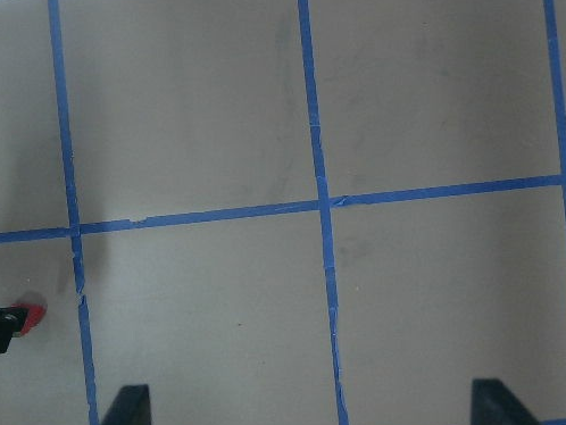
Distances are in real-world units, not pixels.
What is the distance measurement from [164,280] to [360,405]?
0.225 meters

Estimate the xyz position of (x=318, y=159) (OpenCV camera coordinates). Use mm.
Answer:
(34, -51, 507)

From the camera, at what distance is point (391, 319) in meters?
0.512

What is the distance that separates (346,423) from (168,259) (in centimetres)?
23.3

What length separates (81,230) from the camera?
1.650ft

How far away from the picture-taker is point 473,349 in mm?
514

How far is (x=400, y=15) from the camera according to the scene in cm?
50.5

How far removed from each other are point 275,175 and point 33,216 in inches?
9.32

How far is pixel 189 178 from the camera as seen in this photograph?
50.4 centimetres

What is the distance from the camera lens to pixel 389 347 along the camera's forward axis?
1.682 ft

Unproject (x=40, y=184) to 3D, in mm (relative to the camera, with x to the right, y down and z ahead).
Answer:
(-234, -27, 501)

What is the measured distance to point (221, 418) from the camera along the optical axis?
51.0 cm

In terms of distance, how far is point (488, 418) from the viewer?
0.136 metres

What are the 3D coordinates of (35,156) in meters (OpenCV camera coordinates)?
(-0.238, -0.054, 0.500)

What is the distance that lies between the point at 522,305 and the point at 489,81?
0.217m

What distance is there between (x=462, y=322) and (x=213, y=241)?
25.2cm

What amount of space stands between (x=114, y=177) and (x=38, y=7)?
18.0 cm

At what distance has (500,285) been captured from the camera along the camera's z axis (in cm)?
51.3
